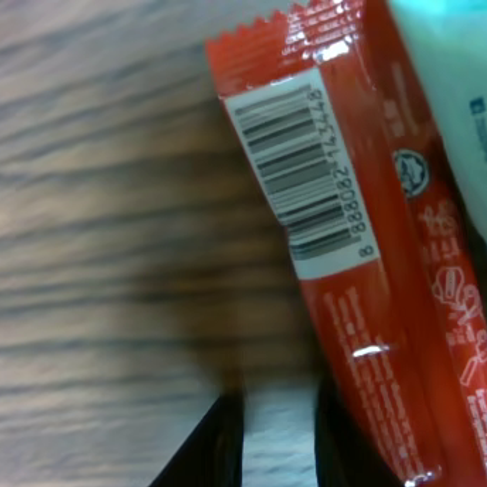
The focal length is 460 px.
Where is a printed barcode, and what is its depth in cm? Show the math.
Position in the image: (282, 113)
Opposite edges: (271, 85), (337, 272)
Span in the image = √((337 - 271)² + (272 - 85)²) = 198 px
Actual span ≈ 3.1 cm
Distance from the camera = focal length × actual span / span in the image = 460 × 3.1 / 198 = 7.2 cm
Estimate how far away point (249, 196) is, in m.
0.084
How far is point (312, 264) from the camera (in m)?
0.077
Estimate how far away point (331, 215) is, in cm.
7.4
